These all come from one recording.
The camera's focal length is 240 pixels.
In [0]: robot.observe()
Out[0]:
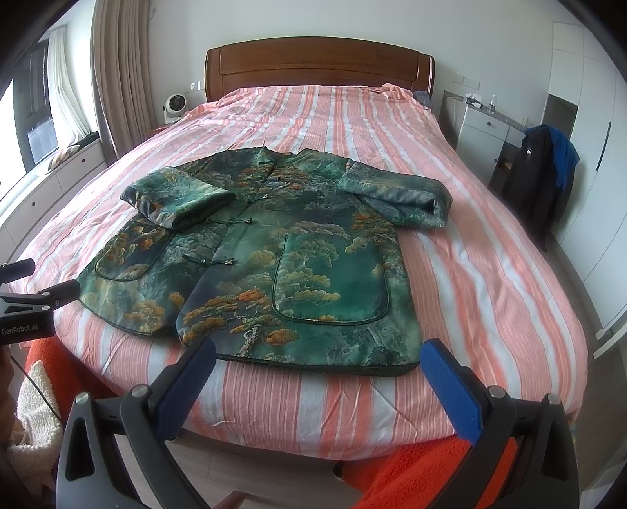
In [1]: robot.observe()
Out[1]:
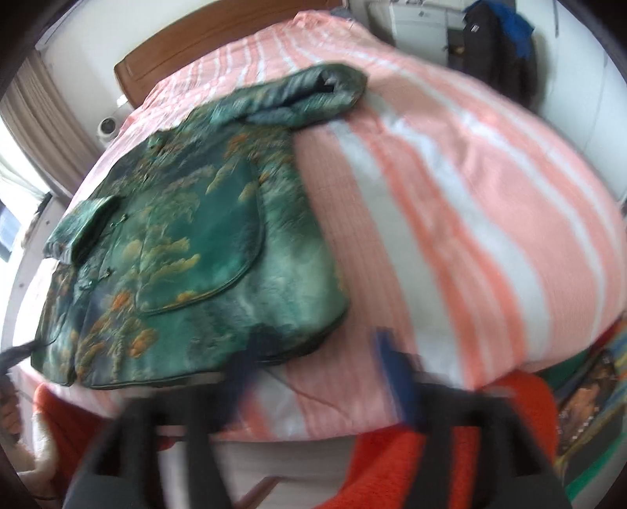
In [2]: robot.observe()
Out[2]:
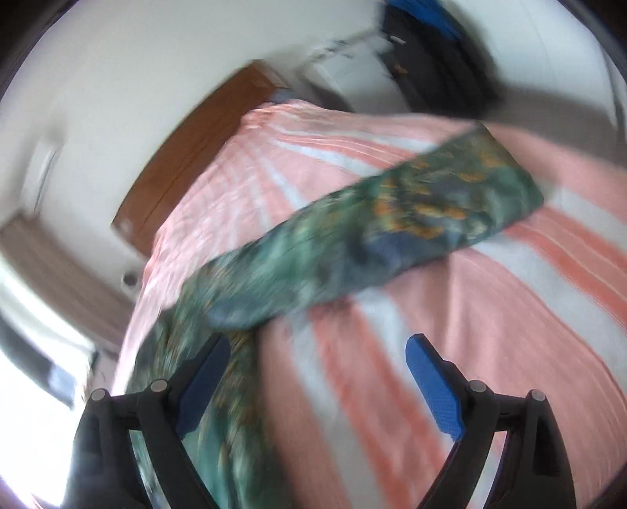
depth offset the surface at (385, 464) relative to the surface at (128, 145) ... -132.4 cm
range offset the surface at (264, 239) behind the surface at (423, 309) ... 19.5 cm
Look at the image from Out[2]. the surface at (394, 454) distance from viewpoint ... 12.1 cm
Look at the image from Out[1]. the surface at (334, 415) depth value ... 13.4 cm
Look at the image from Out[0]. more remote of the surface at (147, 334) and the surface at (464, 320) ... the surface at (464, 320)
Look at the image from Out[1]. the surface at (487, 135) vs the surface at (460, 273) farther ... the surface at (487, 135)
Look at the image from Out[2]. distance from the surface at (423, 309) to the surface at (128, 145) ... 242.4 cm
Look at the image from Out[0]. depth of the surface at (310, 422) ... 22.5 cm
